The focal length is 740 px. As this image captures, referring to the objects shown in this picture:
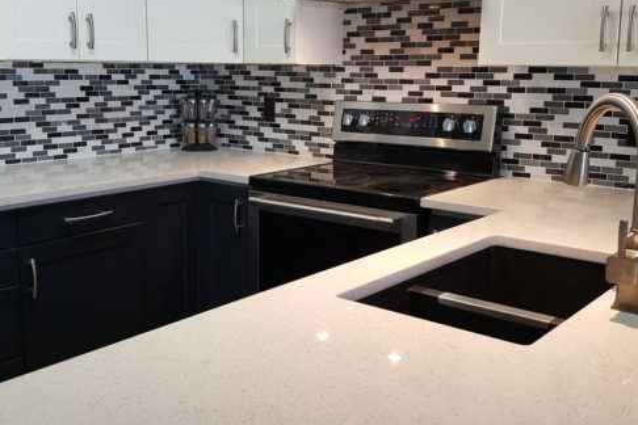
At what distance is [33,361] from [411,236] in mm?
1361

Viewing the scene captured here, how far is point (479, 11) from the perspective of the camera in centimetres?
286

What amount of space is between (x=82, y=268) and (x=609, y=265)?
1892 millimetres

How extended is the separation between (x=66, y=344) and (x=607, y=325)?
1.96m

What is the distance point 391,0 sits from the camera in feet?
9.94

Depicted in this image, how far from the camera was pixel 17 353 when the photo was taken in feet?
8.16

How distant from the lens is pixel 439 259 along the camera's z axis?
1683 mm

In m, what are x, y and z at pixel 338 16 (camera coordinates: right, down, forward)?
(0.08, -0.85, 3.22)

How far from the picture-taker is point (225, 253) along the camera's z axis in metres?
3.04

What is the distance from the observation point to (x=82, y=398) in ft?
3.14

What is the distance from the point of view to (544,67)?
276cm

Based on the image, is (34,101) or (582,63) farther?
(34,101)

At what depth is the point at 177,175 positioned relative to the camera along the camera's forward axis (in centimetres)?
294

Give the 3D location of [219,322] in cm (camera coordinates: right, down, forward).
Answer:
(-17, 18, 125)

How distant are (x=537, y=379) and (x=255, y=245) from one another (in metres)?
1.94

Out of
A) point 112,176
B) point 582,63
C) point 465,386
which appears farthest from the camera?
point 112,176

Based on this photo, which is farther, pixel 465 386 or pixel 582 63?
pixel 582 63

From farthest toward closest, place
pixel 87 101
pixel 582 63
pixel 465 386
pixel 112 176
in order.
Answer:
pixel 87 101 → pixel 112 176 → pixel 582 63 → pixel 465 386

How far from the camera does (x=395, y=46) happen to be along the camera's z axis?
3.12 m

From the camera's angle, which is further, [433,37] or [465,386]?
[433,37]

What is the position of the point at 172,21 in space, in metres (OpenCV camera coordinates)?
(-0.62, -0.81, 3.10)

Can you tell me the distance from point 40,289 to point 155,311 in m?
0.58

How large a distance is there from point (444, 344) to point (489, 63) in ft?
5.18
